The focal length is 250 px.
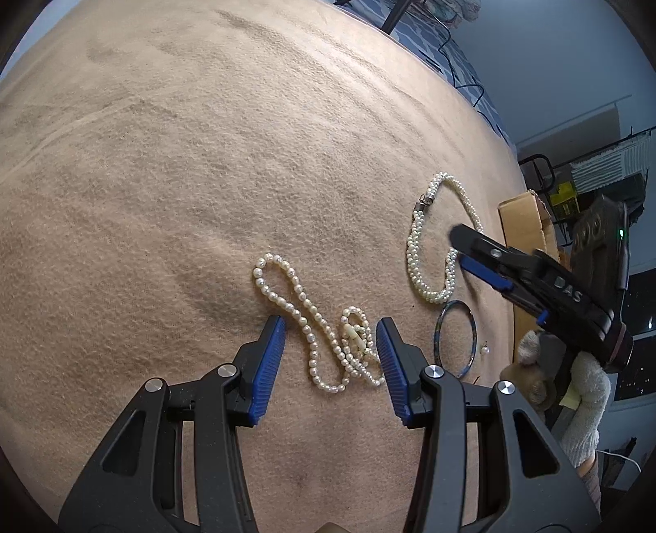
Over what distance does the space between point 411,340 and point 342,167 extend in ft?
0.42

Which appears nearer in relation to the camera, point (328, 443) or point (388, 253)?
point (328, 443)

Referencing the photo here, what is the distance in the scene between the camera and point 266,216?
12.8 cm

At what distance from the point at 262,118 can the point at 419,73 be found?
0.987ft

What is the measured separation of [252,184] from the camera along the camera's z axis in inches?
5.00

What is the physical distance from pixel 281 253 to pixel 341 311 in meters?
0.05

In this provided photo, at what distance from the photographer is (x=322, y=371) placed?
0.13 m

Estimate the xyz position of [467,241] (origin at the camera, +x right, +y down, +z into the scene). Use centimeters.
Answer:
(9.8, -1.3, 16.0)

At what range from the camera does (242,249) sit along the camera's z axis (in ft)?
0.39

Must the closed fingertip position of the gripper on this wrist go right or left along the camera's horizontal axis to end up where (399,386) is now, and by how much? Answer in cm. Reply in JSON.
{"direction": "right", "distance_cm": 2.4}

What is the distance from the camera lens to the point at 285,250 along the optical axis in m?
0.13

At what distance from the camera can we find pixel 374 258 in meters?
0.16

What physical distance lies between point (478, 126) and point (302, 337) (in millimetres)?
482

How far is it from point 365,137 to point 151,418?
0.21m

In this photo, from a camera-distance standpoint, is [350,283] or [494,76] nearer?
[350,283]

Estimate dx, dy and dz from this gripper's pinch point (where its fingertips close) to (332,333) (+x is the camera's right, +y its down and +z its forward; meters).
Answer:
(0.002, 0.005, 0.002)

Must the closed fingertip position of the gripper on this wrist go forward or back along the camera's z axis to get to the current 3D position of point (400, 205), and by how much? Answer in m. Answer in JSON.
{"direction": "forward", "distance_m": 0.055}

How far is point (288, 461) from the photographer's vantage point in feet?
0.34

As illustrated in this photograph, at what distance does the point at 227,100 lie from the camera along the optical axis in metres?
0.13

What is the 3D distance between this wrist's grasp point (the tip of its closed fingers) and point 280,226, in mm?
58

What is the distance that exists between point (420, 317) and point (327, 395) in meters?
0.09

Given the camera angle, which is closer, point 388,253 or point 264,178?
point 264,178

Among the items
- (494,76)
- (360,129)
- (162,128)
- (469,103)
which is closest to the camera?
(162,128)

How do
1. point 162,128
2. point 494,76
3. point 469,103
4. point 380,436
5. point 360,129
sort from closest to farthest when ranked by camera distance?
point 162,128 < point 380,436 < point 360,129 < point 469,103 < point 494,76

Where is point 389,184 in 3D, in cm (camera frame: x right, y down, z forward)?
(4.6, -5.7, 18.5)

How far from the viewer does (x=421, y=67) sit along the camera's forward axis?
0.986 ft

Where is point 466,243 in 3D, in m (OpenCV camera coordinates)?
(0.097, -0.011, 0.160)
